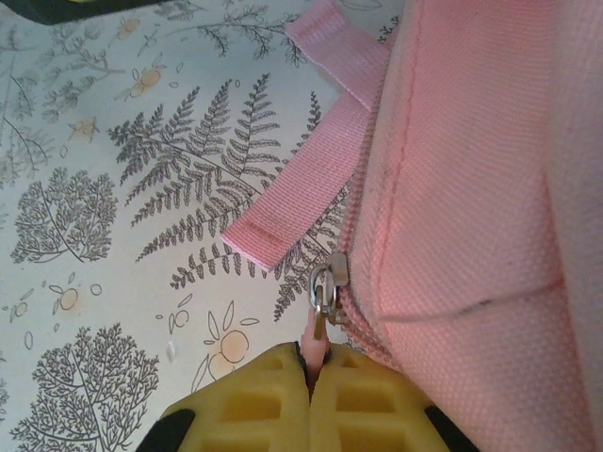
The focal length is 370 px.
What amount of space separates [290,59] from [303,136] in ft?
0.153

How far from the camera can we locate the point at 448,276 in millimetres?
77

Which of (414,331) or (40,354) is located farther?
(40,354)

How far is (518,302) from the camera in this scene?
0.068 m

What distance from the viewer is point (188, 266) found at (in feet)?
0.468

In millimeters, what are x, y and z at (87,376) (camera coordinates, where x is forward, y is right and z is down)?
(136, -81, 56)

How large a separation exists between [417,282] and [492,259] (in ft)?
0.052

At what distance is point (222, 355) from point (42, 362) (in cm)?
8.0

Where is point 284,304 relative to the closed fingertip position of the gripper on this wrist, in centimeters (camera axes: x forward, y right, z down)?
(3.2, -0.8, -0.9)

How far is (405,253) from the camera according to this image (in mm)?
87

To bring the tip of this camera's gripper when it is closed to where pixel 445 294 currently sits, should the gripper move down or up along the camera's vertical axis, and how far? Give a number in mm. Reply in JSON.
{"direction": "up", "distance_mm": 21}

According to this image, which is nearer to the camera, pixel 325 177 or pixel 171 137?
pixel 325 177

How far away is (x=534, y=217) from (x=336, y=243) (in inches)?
2.58

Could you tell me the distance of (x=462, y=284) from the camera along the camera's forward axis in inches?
2.93

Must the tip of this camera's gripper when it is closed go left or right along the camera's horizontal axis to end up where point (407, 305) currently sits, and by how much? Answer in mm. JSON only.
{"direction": "right", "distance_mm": 21}

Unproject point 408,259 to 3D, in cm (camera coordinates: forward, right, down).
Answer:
(8.6, 2.4, 0.8)

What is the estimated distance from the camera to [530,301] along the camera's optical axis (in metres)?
0.067

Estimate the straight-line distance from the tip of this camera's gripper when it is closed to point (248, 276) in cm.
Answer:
4.9

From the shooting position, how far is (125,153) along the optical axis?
0.181 m

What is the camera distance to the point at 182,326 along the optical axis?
133mm

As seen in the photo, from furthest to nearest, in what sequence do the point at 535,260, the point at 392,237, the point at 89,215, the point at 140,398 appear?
the point at 89,215 > the point at 140,398 > the point at 392,237 > the point at 535,260

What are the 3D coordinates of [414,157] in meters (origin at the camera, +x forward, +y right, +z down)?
(0.101, 0.030, -0.019)

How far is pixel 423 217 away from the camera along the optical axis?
90 millimetres

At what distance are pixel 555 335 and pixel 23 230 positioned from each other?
0.715 feet

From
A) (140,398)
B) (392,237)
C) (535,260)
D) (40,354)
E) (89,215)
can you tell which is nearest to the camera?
(535,260)

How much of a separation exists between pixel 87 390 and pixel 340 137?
0.443 feet

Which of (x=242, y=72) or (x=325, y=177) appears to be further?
(x=242, y=72)
